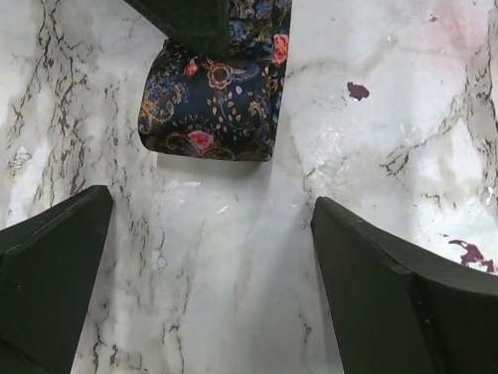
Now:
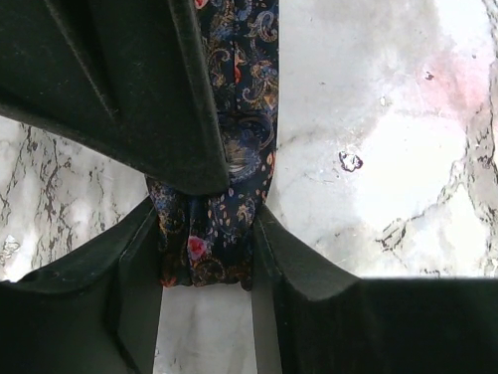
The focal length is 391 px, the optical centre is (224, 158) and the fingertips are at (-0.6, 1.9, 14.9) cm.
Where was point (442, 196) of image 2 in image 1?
[443, 127]
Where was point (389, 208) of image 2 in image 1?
[393, 135]
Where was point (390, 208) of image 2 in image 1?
[394, 135]
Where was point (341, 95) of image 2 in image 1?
[350, 31]
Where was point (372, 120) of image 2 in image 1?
[379, 55]
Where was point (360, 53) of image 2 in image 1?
out of view
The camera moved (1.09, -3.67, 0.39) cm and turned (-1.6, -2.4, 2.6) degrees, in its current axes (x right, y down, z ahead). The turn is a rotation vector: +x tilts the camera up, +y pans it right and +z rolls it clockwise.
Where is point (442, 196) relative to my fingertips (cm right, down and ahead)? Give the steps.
Match in image 1: (443, 127)
Lens distortion: small
With the camera's turn undone = (443, 127) rotated by (1.6, 2.4, -2.6) degrees = (464, 105)
Shift in y = 105 − 196 = -91 px
Pixels from centre = 105 − 158 = -53 px
Depth = (focal length × move down − pixels from centre × move ahead) ÷ shift = (391 × (-3.67) − (-53) × 0.39) ÷ (-91) = (-1434.97 − (-20.67)) ÷ (-91) = -1414.3 ÷ (-91) = 15.5 cm
Right of the camera ≈ 8.8 cm
Down from the camera ≈ 1.5 cm
Offset = (right, down, depth) − fingertips = (8.8, 1.5, 15.5) − (-0.6, 1.9, 14.9) = (9.4, -0.4, 0.6) cm
Would the fingertips close on that exact spot? no
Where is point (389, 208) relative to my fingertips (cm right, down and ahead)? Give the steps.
Match in image 1: (393, 135)
Lens distortion: small
With the camera's turn undone = (393, 135) rotated by (1.6, 2.4, -2.6) degrees = (412, 115)
Shift in y = 115 − 208 = -93 px
Pixels from centre = 115 − 158 = -43 px
Depth = (focal length × move down − pixels from centre × move ahead) ÷ shift = (391 × (-3.67) − (-43) × 0.39) ÷ (-93) = (-1434.97 − (-16.77)) ÷ (-93) = -1418.2 ÷ (-93) = 15.2 cm
Right of the camera = (x − centre x) × depth ÷ focal length = (389 − 224) × 15.2 ÷ 391 = 6.4 cm
Down from the camera = (y − centre y) × depth ÷ focal length = (208 − 158) × 15.2 ÷ 391 = 1.9 cm
Offset = (right, down, depth) − fingertips = (6.4, 1.9, 15.2) − (-0.6, 1.9, 14.9) = (7.0, 0.0, 0.3) cm
Would the fingertips close on that exact spot? no
